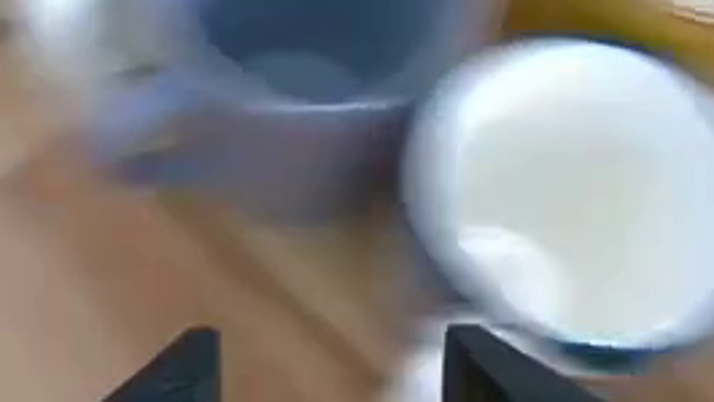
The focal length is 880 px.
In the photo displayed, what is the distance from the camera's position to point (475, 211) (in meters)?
0.206

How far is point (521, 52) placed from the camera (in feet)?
0.737

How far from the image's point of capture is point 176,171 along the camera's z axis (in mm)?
269

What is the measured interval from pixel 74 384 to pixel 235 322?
66 mm

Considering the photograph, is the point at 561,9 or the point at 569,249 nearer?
the point at 569,249

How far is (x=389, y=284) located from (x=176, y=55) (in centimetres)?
16.1

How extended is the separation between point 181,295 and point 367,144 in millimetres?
131

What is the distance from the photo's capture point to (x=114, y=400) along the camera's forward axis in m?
0.080

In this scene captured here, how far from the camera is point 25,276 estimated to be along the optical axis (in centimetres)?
33.4

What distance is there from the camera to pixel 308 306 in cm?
34.8

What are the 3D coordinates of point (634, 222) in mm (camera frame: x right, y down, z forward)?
(64, 5, 211)

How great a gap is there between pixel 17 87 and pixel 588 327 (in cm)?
27.1

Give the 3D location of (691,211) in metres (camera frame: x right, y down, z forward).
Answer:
(0.077, 0.003, 0.214)

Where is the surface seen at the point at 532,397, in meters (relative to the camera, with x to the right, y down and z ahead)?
(0.017, 0.019, 0.086)

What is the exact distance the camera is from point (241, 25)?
29.7 centimetres

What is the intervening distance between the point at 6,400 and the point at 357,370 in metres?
0.134

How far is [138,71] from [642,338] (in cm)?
14.6

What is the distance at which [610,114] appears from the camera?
0.725 feet

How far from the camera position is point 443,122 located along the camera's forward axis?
0.214 metres
